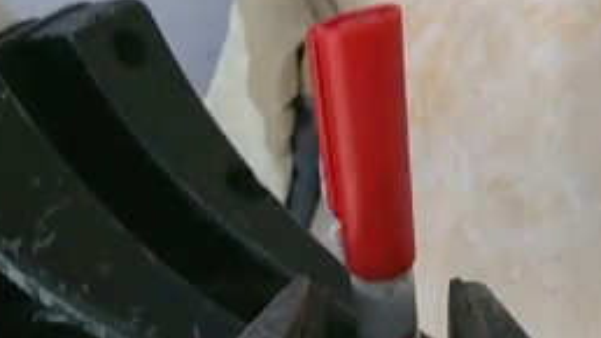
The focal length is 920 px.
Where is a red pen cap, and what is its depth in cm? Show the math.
Position in the image: (352, 45)
Edges: (321, 146), (409, 141)
Size in pixels = √((409 − 321)² + (146 − 141)²) = 88 px
Real size ≈ 1.2 cm
Depth = focal length × real size ÷ size in pixels = 920 × 1.2 ÷ 88 = 12.5 cm
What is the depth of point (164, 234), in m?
0.166
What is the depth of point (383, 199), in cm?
13.0
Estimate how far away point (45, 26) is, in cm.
16.4
